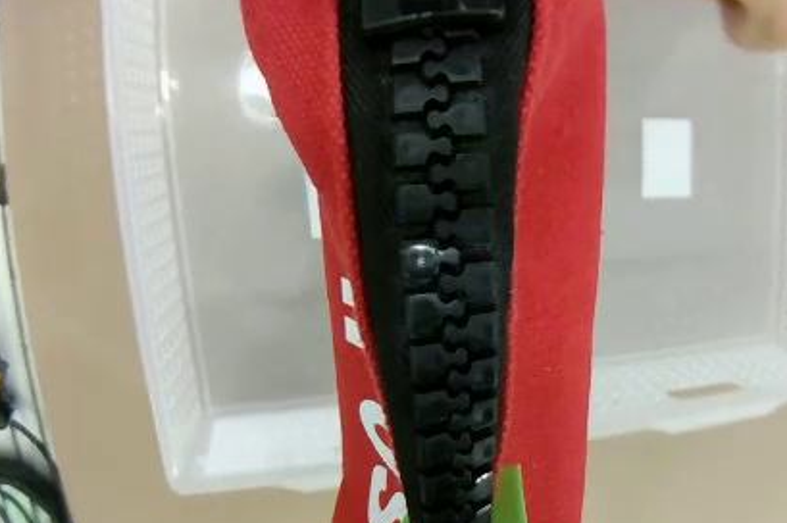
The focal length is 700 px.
Q: Range to the white label near [668, 139]? Give it in metres. Digits only.
A: 0.425
Q: Please, the length of the white label near [668, 139]? Give it in metres. Digits only.
A: 0.051
